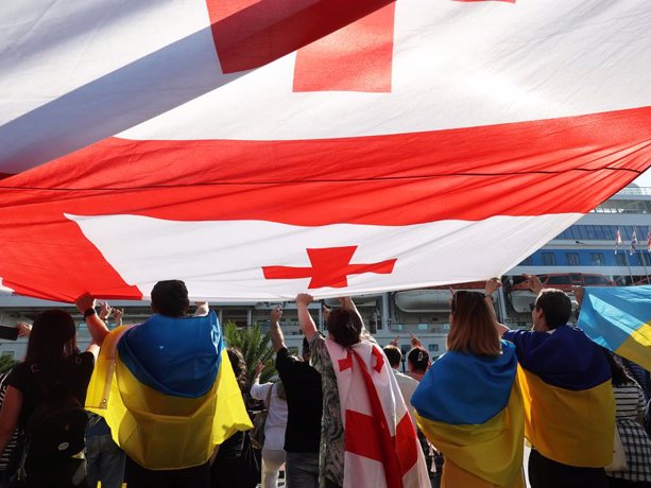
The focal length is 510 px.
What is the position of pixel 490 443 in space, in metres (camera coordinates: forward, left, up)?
(2.62, -0.85, -1.04)

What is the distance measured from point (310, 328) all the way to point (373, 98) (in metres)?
1.63

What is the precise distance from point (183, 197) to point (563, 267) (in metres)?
45.7

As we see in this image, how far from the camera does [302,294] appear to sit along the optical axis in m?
3.57

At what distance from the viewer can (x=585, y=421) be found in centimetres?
272

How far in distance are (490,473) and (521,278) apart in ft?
4.78

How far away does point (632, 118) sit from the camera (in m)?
2.30

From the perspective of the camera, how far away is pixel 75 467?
2397 mm

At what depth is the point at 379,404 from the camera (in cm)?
285

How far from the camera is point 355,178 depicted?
2.44m

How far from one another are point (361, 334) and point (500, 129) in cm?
150

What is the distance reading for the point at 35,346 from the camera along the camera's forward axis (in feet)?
8.17

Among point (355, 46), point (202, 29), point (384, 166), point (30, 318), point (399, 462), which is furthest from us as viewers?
point (30, 318)

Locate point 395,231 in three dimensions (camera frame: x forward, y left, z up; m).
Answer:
(3.11, -0.43, 0.07)

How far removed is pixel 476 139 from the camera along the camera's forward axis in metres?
2.29

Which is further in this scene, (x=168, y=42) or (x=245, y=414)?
(x=245, y=414)

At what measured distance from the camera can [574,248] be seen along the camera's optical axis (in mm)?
43526

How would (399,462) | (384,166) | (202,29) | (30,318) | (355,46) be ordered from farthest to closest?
1. (30,318)
2. (399,462)
3. (384,166)
4. (355,46)
5. (202,29)

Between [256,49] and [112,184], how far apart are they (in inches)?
40.2

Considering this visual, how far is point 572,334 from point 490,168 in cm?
110

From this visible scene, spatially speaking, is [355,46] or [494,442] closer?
[355,46]

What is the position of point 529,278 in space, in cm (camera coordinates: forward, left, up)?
(359, -145, -25)

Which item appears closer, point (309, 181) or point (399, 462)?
point (309, 181)
